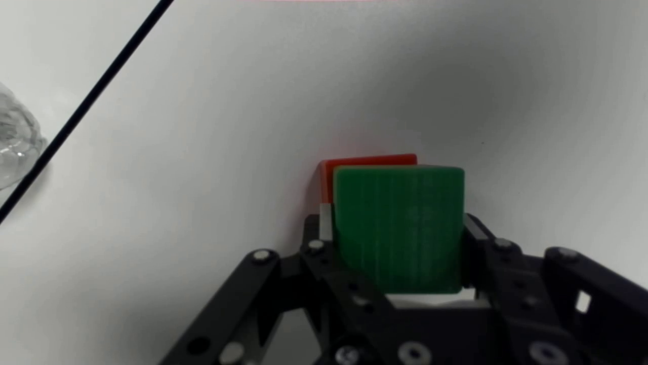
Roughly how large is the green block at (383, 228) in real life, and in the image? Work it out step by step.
Real size ≈ 5.0 cm
Opposite edges: (335, 228), (462, 229)
Size in pixels = √((462 - 335)² + (229 - 228)²) = 127 px
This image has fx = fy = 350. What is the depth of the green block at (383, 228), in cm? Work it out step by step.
Depth = focal length × real size / size in pixels = 350 × 5.0 / 127 = 13.8 cm
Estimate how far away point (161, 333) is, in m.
0.232
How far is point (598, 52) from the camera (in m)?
0.238
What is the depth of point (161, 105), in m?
0.222
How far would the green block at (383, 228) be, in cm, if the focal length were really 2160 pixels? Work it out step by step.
Depth = focal length × real size / size in pixels = 2160 × 5.0 / 127 = 85.0 cm
